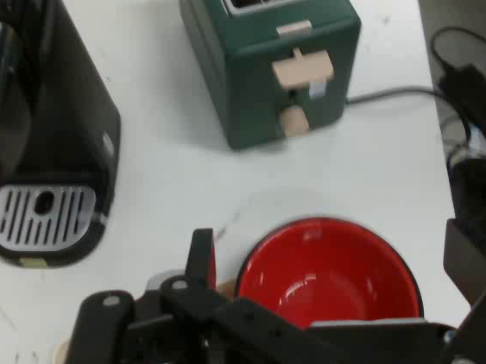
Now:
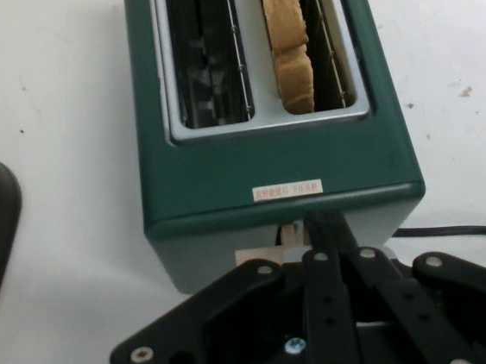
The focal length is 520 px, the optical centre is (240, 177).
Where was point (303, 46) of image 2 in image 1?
out of view
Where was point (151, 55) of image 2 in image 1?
out of view
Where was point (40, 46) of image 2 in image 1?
[106, 28]
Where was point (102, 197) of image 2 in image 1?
[169, 107]
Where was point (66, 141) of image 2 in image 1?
[138, 80]
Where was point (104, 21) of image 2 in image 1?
[146, 9]
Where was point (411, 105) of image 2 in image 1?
hidden
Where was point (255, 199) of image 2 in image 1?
[279, 32]
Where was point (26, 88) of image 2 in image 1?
[103, 53]
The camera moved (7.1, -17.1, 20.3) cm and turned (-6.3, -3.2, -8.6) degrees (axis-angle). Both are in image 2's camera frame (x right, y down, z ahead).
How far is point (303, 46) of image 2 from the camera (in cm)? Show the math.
Match in image 1: out of view, so can't triangulate
Depth by eye ≈ 22.3 cm
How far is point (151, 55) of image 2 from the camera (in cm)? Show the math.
Match in image 1: out of view, so can't triangulate
Depth by eye ≈ 25.4 cm
